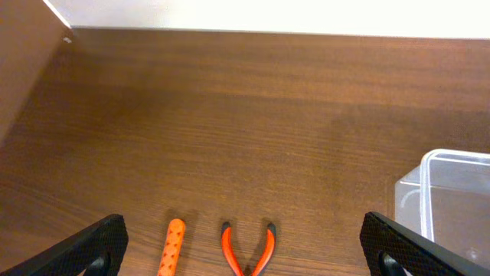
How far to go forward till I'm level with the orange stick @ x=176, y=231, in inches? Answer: About 6.9 in, forward only.
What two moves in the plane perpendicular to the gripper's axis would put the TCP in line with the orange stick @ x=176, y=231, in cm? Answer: Go 9.5 cm left and 18.9 cm down.
